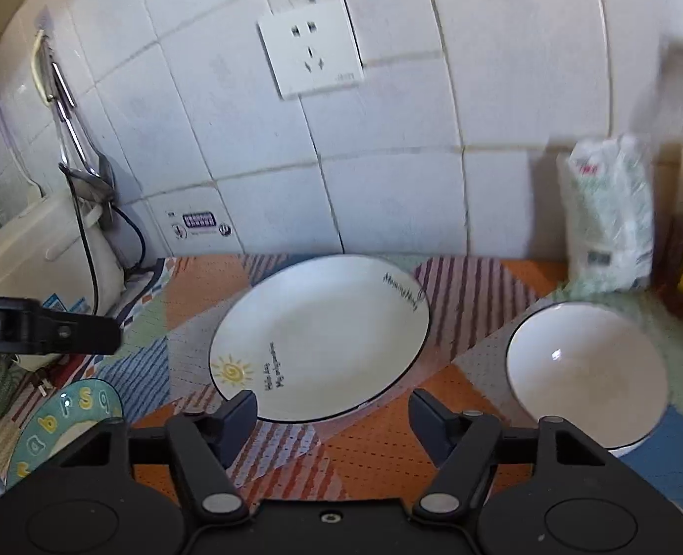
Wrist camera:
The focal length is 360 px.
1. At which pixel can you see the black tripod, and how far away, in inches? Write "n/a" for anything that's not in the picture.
n/a
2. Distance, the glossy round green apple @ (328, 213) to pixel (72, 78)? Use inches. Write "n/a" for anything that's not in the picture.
n/a
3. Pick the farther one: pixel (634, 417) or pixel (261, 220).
Pixel (261, 220)
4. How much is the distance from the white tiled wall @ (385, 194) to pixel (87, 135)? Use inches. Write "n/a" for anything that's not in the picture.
~18.7 inches
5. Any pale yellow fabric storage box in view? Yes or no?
No
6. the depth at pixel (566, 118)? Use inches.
~10.7 inches
